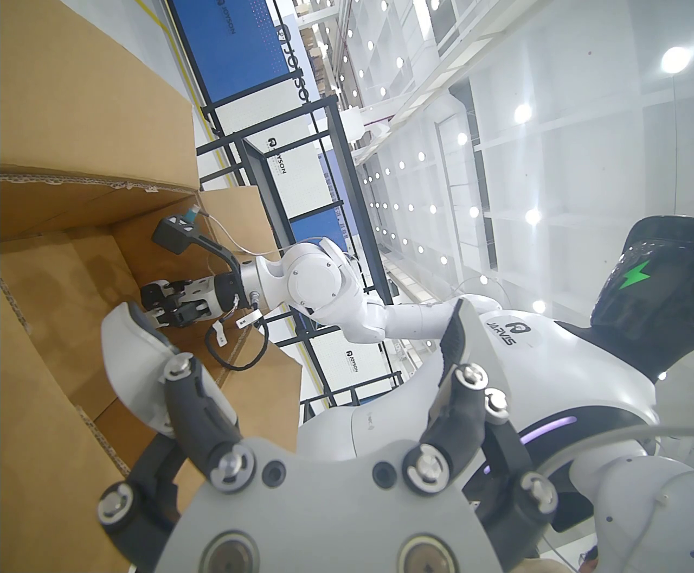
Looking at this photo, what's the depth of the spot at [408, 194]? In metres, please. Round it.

6.86 metres

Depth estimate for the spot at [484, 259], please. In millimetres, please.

5600 millimetres

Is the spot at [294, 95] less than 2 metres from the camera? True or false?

false

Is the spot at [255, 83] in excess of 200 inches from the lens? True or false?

false

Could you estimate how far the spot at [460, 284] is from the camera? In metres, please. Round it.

6.25 metres

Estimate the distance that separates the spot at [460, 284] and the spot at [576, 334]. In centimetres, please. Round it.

648 centimetres

